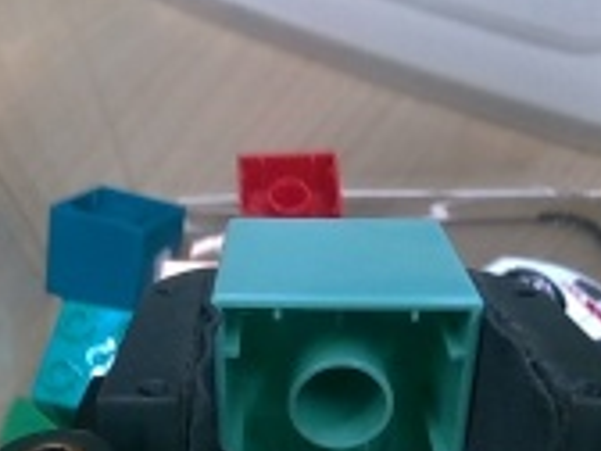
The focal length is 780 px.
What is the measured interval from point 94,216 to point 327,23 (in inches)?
5.17

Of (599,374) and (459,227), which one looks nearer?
(599,374)

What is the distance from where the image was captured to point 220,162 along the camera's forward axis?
28.4cm

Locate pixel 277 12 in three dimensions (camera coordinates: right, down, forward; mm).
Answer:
(-10, -83, 313)

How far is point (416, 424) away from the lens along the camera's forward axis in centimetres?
10.0

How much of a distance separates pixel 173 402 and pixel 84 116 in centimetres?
24.0

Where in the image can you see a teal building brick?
(338, 381)

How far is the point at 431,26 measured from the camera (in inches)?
12.16

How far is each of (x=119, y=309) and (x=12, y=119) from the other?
62mm

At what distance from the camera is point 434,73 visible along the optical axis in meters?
0.298

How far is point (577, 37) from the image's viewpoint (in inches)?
11.93

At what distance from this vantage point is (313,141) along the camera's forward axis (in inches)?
11.38

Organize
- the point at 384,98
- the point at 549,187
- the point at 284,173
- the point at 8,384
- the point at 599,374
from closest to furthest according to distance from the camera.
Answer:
the point at 599,374 < the point at 8,384 < the point at 284,173 < the point at 549,187 < the point at 384,98

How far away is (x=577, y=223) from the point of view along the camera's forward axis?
270 millimetres

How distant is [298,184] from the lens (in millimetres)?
248

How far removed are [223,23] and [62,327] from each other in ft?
0.496

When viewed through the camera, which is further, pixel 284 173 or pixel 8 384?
pixel 284 173

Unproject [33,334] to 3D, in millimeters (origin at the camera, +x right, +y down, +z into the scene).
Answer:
(-80, 33, 229)
